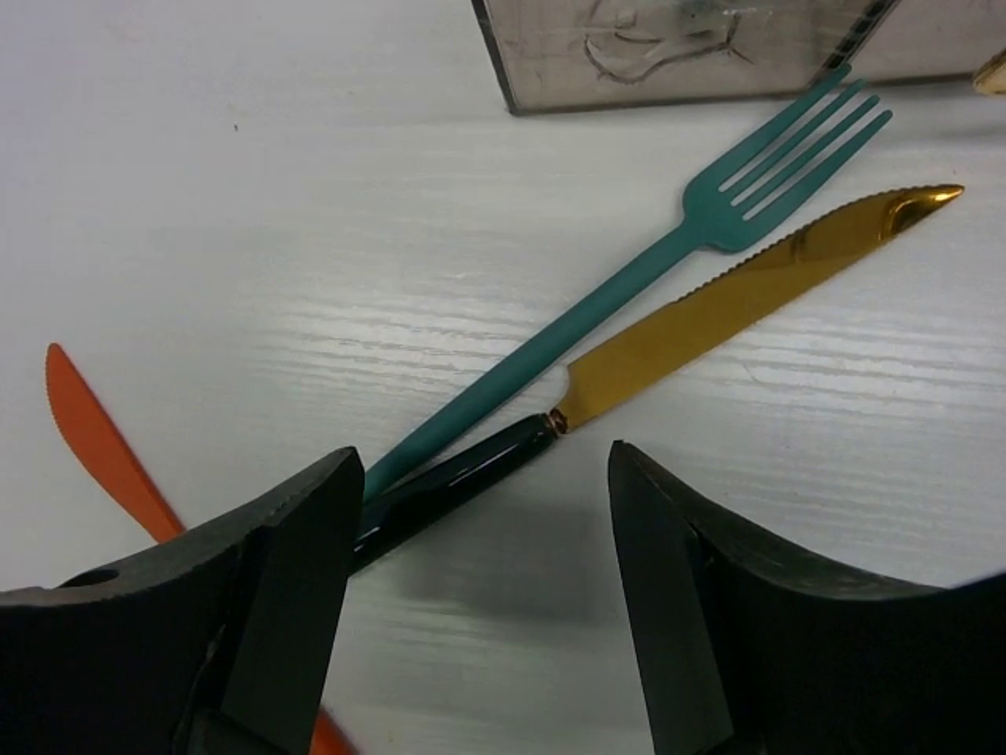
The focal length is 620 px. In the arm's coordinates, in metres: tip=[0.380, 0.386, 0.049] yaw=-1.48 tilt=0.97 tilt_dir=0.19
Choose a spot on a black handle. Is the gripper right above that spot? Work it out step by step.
Black handle: pixel (472, 475)
Going straight down, the gripper lands at: (489, 461)
Error right in the image ≈ -0.005 m
Error up in the image ≈ -0.004 m
Image right, in the arm's axes = (cos(yaw), sin(yaw)) = (cos(-1.48), sin(-1.48)) = (0.091, -0.996)
Image up, in the arm's axes = (-sin(yaw), cos(yaw)) = (0.996, 0.091)
Move = error right * image right + error up * image up = -0.005 * (0.091, -0.996) + (-0.004) * (0.996, 0.091) = (-0.004, 0.005) m
New position = tip + move = (0.380, 0.386) + (-0.004, 0.005) = (0.376, 0.391) m
Distance to move = sqrt((-0.004)^2 + 0.005^2) = 0.006 m
Lined up (within 0.02 m)? 0.006 < 0.02, so yes
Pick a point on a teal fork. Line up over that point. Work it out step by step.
Teal fork: pixel (629, 283)
Going straight down, the gripper lands at: (489, 461)
Error right in the image ≈ 0.035 m
Error up in the image ≈ 0.044 m
Image right, in the arm's axes = (cos(yaw), sin(yaw)) = (cos(-1.48), sin(-1.48)) = (0.091, -0.996)
Image up, in the arm's axes = (-sin(yaw), cos(yaw)) = (0.996, 0.091)
Move = error right * image right + error up * image up = 0.035 * (0.091, -0.996) + 0.044 * (0.996, 0.091) = (0.047, -0.031) m
New position = tip + move = (0.380, 0.386) + (0.047, -0.031) = (0.427, 0.355) m
Distance to move = sqrt(0.047^2 + (-0.031)^2) = 0.056 m
Lined up already (within 0.02 m)? 0.056 >= 0.02, so no
